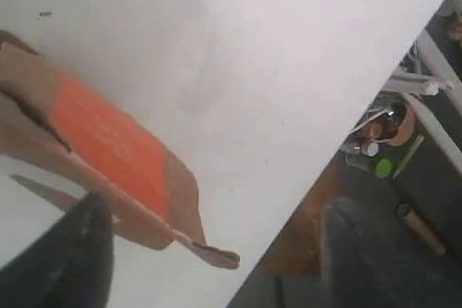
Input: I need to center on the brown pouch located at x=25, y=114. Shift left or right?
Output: left
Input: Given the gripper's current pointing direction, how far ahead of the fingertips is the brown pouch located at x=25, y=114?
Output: That'd be 2.7 inches.
